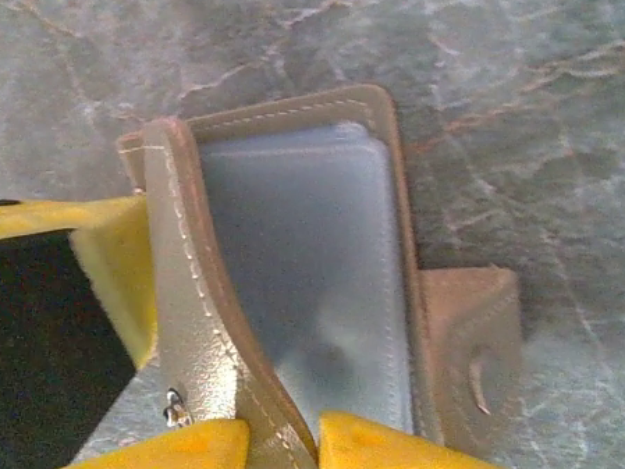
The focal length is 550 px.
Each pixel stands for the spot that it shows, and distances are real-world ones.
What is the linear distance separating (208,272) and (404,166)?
4.5 centimetres

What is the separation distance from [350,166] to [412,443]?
2.03 inches

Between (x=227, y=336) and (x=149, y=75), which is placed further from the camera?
(x=149, y=75)

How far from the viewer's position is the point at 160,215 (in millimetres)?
111

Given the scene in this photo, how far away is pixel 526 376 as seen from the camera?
115 mm

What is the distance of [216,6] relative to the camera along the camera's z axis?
0.388 ft

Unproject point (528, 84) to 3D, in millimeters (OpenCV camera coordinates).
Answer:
(37, -26, 96)

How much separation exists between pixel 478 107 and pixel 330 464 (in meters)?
0.07

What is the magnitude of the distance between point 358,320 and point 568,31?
0.06 metres

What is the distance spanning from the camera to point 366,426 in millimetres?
84

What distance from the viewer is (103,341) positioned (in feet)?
0.36

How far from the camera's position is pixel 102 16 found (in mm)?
134

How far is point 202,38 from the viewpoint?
0.12 metres

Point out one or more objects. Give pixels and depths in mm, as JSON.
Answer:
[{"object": "holder", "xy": [407, 223], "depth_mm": 111}]

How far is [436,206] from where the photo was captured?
0.366ft

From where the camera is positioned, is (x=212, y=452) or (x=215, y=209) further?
(x=215, y=209)

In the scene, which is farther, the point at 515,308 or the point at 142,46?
the point at 142,46

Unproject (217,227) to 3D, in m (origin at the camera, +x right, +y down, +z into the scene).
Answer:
(-0.021, -0.002, 0.117)
